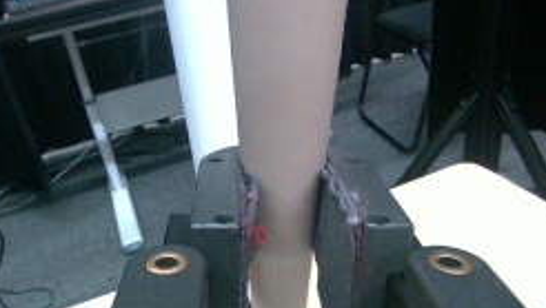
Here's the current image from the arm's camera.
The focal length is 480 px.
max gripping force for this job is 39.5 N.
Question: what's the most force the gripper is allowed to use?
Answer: the gripping force is capped at 39.5 N.

Question: How far does the camera sit from the surface at (498, 149)?
Answer: approx. 1.56 m

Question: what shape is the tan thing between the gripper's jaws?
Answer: it's a long, upright cylinder, like a tube.

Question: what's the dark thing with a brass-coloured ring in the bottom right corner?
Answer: part of the gripper

Question: Say the depth of the spot at pixel (287, 74).
Answer: approx. 0.08 m

Question: For the surface at (362, 23) and the surface at (41, 147), whose distance to the camera is larger?
Answer: the surface at (362, 23)

Question: Looking at this photo, is the surface at (234, 1) farther from the camera than the surface at (14, 58)?
Answer: no

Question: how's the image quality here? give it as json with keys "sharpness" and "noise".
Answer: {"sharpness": "soft", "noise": "grainy"}

